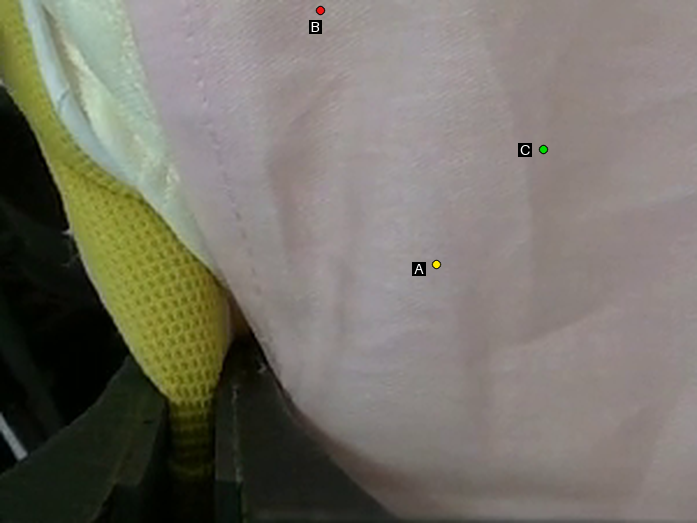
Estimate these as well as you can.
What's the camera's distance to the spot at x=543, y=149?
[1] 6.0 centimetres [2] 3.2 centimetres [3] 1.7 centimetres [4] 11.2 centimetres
[4] 11.2 centimetres
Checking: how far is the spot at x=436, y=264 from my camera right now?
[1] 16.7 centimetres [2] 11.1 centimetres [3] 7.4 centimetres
[2] 11.1 centimetres
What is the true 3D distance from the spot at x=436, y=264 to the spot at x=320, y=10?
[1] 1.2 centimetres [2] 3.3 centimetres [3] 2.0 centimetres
[2] 3.3 centimetres
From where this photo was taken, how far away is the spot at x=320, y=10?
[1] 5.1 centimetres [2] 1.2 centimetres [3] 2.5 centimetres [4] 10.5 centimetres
[4] 10.5 centimetres
